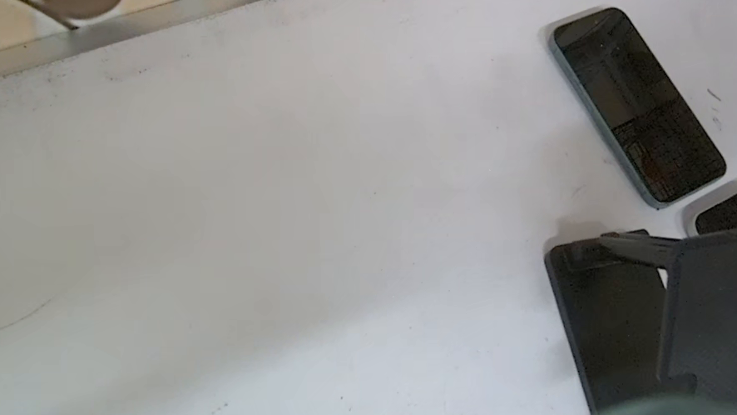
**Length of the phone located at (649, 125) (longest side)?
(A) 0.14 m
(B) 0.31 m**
(A) 0.14 m

